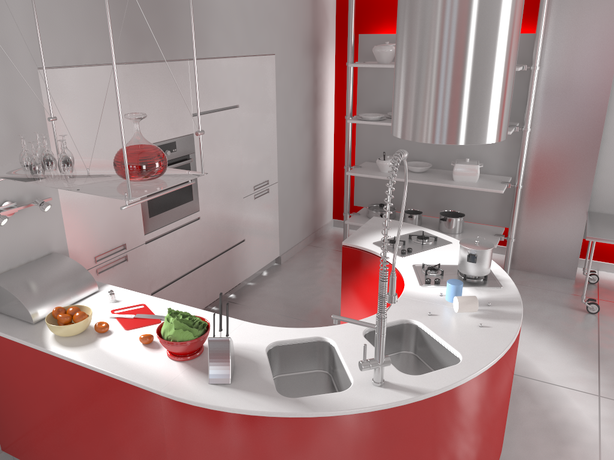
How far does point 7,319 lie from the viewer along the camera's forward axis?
261cm

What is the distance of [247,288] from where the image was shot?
4894mm

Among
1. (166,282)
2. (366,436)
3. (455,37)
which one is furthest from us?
(166,282)

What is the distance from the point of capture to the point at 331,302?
4628 mm

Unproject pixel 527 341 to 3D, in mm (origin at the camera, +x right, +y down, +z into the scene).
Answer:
(1679, 845, 4041)

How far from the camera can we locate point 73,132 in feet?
9.71

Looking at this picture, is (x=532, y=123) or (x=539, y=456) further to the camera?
(x=532, y=123)

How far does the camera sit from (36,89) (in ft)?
8.92

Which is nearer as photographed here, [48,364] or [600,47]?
[48,364]

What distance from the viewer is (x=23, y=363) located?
248cm

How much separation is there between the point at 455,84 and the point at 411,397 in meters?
1.54

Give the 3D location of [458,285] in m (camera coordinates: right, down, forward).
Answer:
(0.76, 0.28, 2.68)

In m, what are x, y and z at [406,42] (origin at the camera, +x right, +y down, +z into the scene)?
(0.51, -0.97, 2.76)

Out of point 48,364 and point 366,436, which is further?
point 48,364

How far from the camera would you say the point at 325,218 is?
6.28 metres

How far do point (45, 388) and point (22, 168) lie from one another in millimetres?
1012

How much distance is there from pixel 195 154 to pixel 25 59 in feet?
4.74

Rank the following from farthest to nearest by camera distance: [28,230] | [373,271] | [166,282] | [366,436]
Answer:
1. [166,282]
2. [373,271]
3. [28,230]
4. [366,436]

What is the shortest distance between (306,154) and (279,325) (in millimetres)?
2034

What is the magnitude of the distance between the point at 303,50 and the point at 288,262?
210 cm

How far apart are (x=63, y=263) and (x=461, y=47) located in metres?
2.34

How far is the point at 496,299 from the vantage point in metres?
2.79

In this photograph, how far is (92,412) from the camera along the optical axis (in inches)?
92.3
